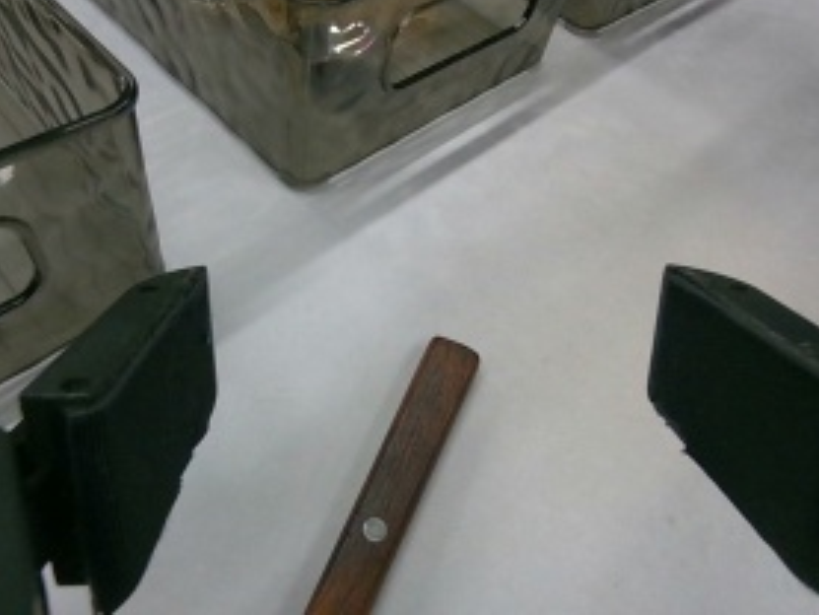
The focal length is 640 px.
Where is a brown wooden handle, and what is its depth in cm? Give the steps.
Position in the image: (359, 563)
Edge pixels: (371, 473), (420, 495)
Size in pixels = √((420 − 371)² + (495 − 473)²) = 54 px
Actual size ≈ 1.4 cm
Depth = focal length × actual size ÷ size in pixels = 640 × 1.4 ÷ 54 = 16.6 cm
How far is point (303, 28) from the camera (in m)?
0.179
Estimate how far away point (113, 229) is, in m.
0.164
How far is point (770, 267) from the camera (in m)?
0.243
